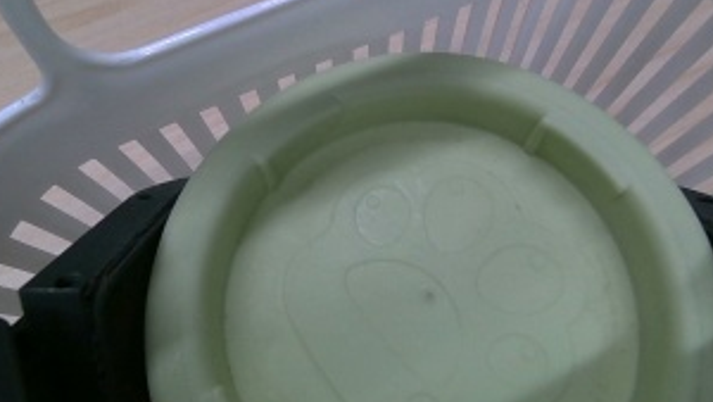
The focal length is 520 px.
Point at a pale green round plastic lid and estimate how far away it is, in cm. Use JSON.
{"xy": [438, 277], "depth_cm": 7.2}
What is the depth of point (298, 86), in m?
0.078
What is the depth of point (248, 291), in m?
0.072
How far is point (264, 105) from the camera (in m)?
0.077
